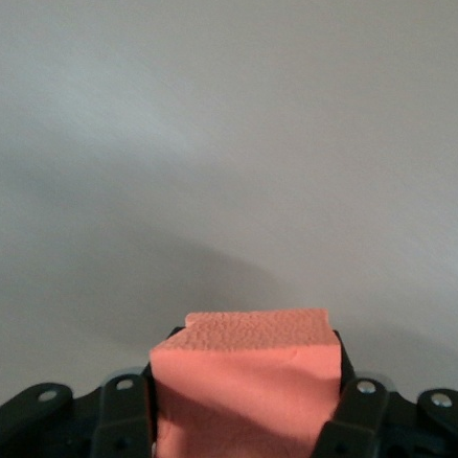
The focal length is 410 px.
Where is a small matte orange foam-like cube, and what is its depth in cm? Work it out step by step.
Location: (247, 380)
Edges: (156, 383), (339, 383)
Size in pixels = 339 - 156 = 183 px
Physical size: about 5.5 cm
Depth = focal length * physical size / size in pixels = 410 * 5.5 / 183 = 12.3 cm
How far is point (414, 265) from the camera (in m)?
0.251
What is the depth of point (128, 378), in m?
0.118
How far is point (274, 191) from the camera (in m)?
0.260
